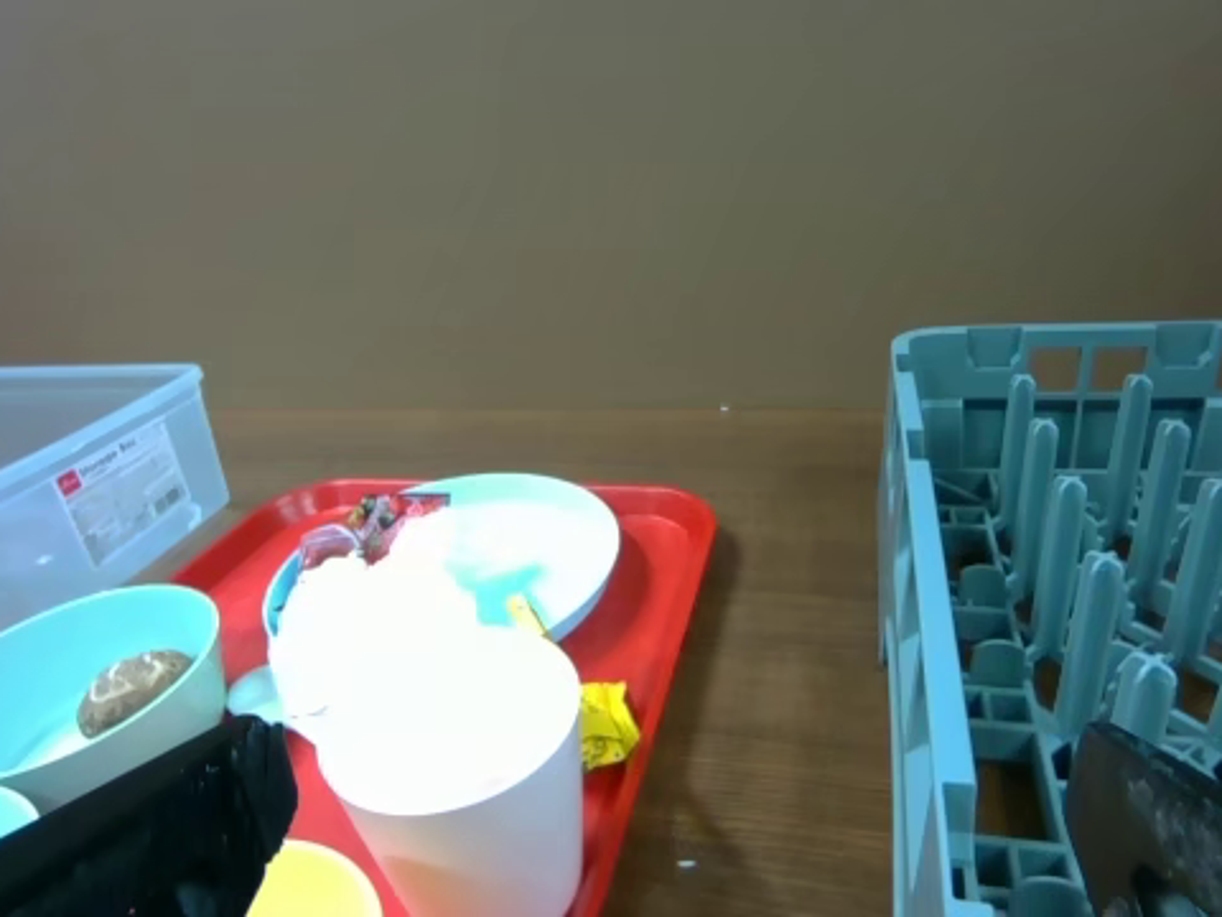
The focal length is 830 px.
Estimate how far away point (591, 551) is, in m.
0.450
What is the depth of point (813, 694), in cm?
35.7
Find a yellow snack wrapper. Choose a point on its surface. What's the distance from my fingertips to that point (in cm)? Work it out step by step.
Where the fingertips would meet: at (669, 760), depth ≈ 9.5 cm
Yellow snack wrapper: at (609, 722), depth ≈ 33.0 cm
Forward = object depth − fingertip depth = 33.0 − 9.5 = 23.5 cm
Right of the fingertips ≈ -2.4 cm
Down from the fingertips ≈ 7.1 cm
Distance = √(forward² + right² + down²) = √(23.5² + (-2.4)² + 7.1²) = 24.7 cm
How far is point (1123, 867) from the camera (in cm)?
8.3
